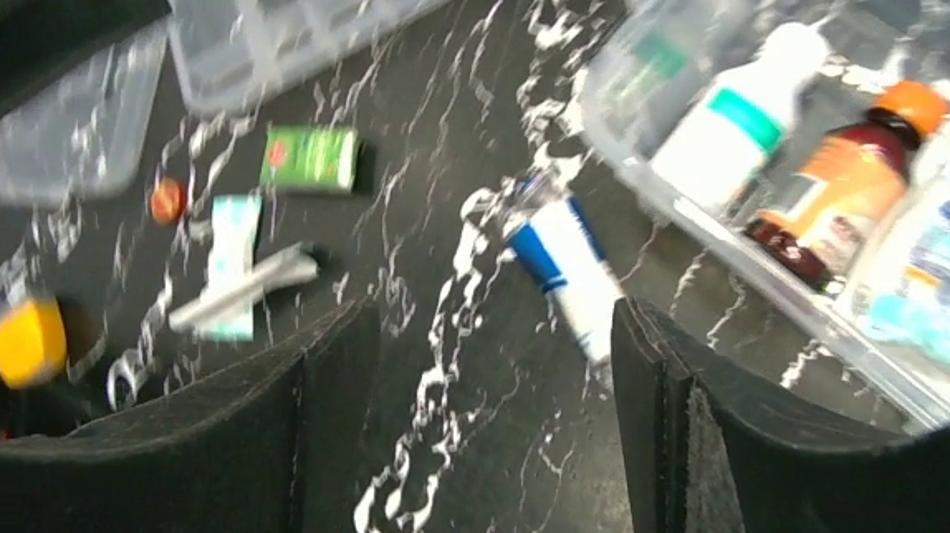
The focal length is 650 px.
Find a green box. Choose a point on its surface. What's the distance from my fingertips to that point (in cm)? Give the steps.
Where the fingertips would meet: pixel (493, 308), depth ≈ 14.9 cm
Green box: pixel (305, 158), depth ≈ 39.0 cm
Forward = object depth - fingertip depth = 39.0 - 14.9 = 24.1 cm
Right of the fingertips ≈ -12.6 cm
Down from the fingertips ≈ -6.3 cm
Distance = sqrt(forward^2 + right^2 + down^2) = sqrt(24.1^2 + (-12.6)^2 + (-6.3)^2) = 27.9 cm
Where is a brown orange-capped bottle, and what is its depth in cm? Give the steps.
Pixel: (838, 196)
Opposite edges: (820, 147), (893, 204)
Size in pixels = sqrt((893 - 820)^2 + (204 - 147)^2) = 93 px
Real size ≈ 3.9 cm
Depth = focal length * real size / size in pixels = 650 * 3.9 / 93 = 27.3 cm
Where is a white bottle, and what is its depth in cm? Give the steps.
Pixel: (729, 136)
Opposite edges: (714, 84), (781, 138)
Size in pixels = sqrt((781 - 714)^2 + (138 - 84)^2) = 86 px
Real size ≈ 3.9 cm
Depth = focal length * real size / size in pixels = 650 * 3.9 / 86 = 29.5 cm
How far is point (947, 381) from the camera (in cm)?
26.2
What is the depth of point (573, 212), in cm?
33.3
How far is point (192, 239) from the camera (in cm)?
43.1
